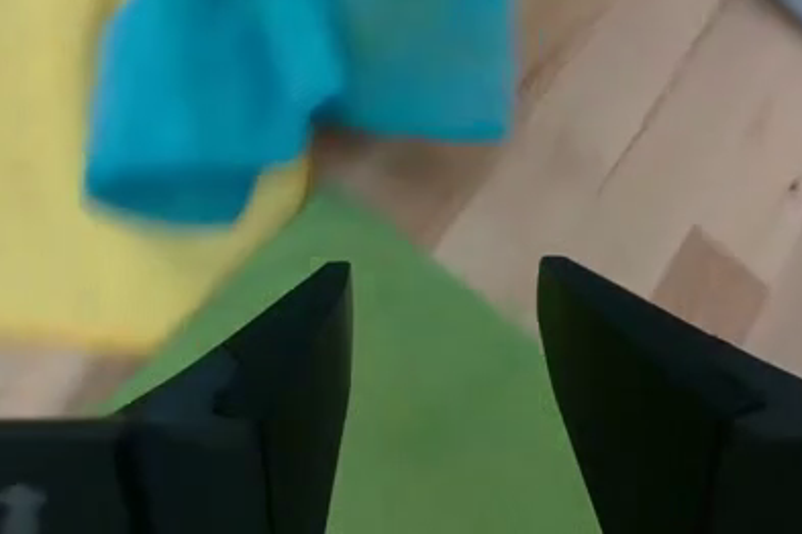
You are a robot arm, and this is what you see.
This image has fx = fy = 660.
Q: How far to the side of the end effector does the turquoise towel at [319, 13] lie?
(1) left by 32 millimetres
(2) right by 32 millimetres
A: (1) left by 32 millimetres
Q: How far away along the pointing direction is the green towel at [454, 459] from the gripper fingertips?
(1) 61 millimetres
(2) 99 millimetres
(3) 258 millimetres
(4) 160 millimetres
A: (2) 99 millimetres
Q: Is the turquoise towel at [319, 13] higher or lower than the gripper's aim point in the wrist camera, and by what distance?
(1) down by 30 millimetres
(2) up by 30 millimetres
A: (2) up by 30 millimetres
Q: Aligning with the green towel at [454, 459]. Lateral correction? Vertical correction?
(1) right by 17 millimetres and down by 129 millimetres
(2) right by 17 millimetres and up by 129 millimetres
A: (1) right by 17 millimetres and down by 129 millimetres
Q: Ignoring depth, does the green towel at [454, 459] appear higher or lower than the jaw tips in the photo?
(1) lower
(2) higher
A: (1) lower
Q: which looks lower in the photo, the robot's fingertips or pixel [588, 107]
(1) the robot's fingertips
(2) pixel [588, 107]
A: (1) the robot's fingertips
